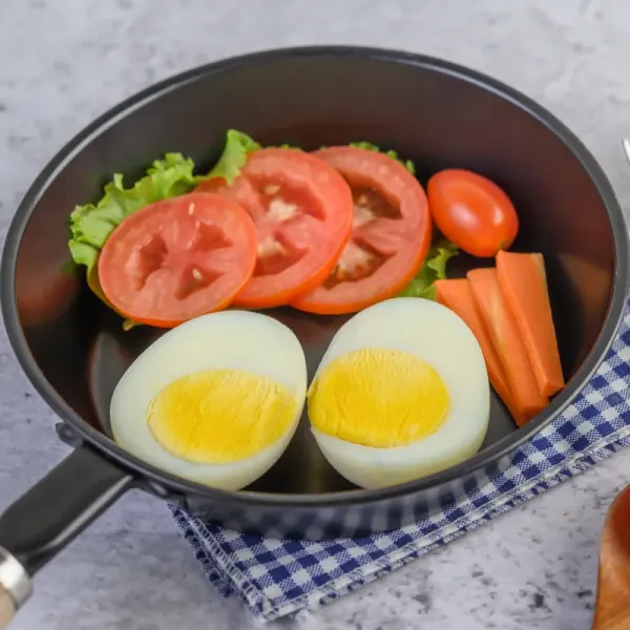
Can I get the width of the non-stick pan interior?
about 0.166 meters

What width must the gripper clear to close on the halved boiled egg near <213, 399>?
about 0.045 meters

If I'm looking through this camera, how far away is the second halved egg near <400, 393>?
about 0.336 meters

